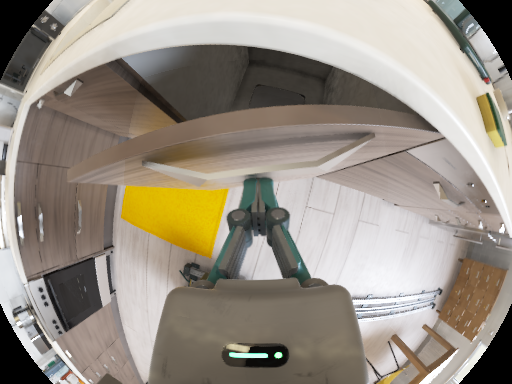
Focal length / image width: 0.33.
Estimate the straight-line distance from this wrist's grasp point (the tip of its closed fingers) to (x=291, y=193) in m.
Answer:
0.855

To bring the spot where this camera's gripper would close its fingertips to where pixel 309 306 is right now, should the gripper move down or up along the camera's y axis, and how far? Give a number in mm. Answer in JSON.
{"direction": "down", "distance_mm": 31}

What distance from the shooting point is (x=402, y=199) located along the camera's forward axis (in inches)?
22.58

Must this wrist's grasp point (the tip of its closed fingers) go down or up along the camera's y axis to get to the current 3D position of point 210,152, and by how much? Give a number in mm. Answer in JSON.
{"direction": "up", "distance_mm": 43}

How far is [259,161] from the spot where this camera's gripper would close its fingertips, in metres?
0.111

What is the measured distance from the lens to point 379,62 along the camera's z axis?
0.241 ft

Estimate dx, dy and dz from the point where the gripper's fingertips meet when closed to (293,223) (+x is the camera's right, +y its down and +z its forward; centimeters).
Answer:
(21.9, 18.1, 82.9)

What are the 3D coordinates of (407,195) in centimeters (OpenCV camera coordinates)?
(60.0, 1.4, 47.6)

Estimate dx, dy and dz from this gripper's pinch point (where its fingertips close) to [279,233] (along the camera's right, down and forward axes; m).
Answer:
(0.010, 0.017, -0.047)

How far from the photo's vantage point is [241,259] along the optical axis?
0.097 m

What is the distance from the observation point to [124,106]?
328mm

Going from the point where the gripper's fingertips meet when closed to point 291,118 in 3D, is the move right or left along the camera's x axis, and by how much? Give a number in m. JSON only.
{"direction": "right", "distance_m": 0.023}

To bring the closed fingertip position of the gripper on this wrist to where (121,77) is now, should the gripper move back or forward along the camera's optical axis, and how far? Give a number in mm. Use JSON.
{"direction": "forward", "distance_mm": 47}

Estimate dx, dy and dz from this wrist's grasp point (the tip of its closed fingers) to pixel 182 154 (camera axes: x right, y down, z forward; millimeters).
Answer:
(-71, -40, 9)

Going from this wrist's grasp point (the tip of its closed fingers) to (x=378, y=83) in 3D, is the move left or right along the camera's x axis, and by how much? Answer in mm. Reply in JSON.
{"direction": "right", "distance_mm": 102}

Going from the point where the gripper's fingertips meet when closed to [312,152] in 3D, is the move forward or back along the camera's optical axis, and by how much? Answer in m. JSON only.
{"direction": "forward", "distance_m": 0.072}

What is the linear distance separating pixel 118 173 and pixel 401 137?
345 mm

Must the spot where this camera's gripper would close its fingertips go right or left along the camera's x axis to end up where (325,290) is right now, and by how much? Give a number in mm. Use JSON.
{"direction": "right", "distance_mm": 22}

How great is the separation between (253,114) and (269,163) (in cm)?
15.1

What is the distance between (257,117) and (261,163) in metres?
0.141
